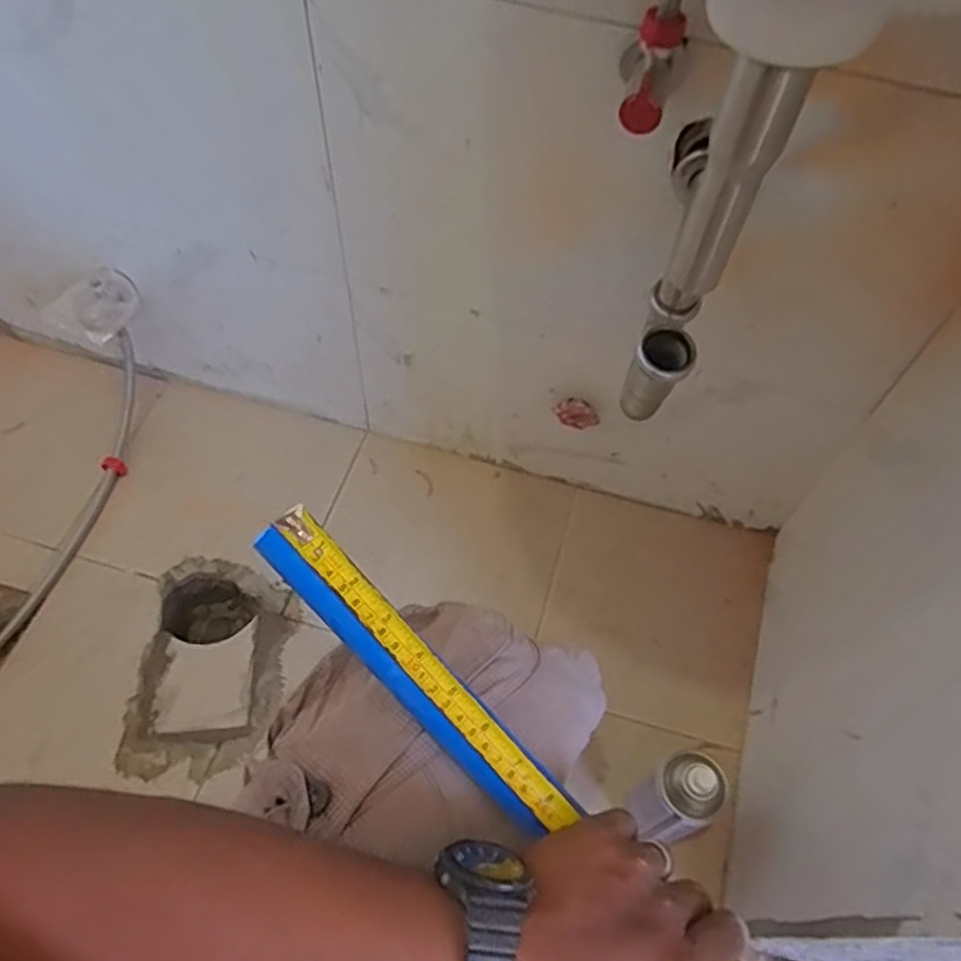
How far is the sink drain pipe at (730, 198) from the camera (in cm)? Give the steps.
Edge pixels: (774, 65), (668, 314)
Physical size ≈ 15.1 cm
Size in the image = sqrt((774 - 668)^2 + (314 - 65)^2) = 271 px
Focal length ≈ 740 px
Distance from the camera = focal length * physical size / size in the image = 740 * 15.1 / 271 = 41.2 cm
